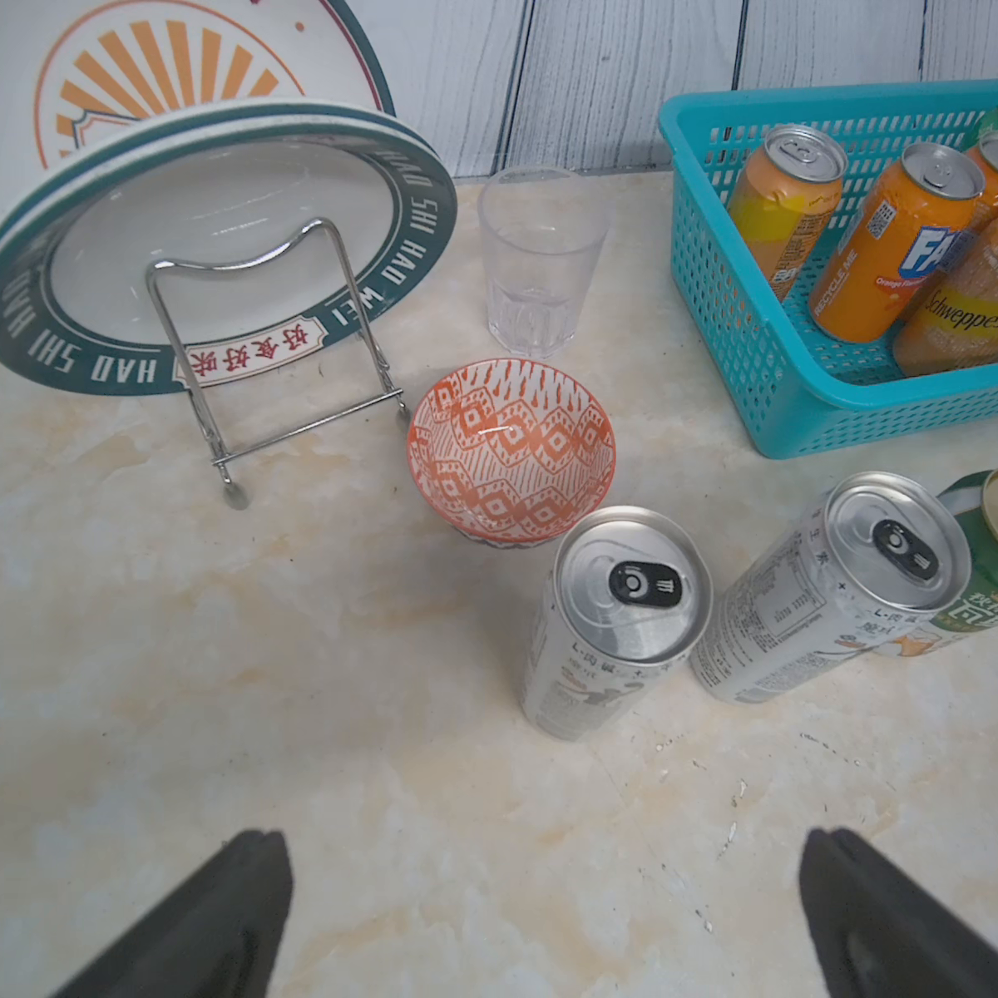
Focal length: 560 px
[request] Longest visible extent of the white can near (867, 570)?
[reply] 140 mm.
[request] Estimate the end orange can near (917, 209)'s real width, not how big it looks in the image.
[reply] 61 mm.
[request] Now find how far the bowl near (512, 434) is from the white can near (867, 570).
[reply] 216 mm.
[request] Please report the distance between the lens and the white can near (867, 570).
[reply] 196 mm.
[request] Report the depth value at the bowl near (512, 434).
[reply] 355 mm.
